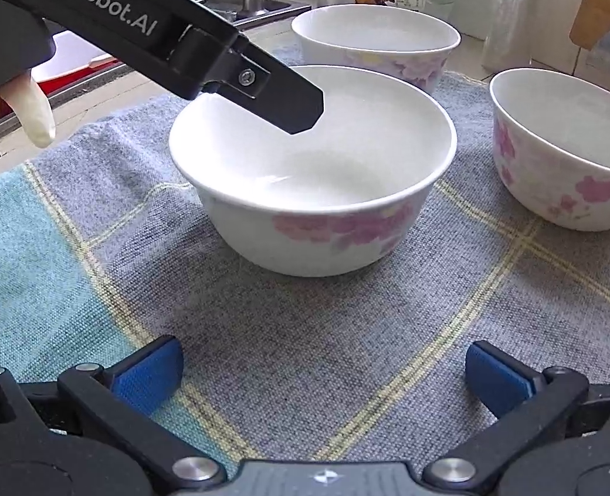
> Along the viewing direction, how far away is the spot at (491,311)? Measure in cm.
That's 16.4 cm.
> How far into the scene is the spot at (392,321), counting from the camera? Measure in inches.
Its depth is about 6.5 in.
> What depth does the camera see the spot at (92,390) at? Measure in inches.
Its depth is about 3.2 in.
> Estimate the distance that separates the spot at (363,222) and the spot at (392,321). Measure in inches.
Somewhere around 2.0 in.
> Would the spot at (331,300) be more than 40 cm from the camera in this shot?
No
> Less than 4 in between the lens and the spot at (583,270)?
No
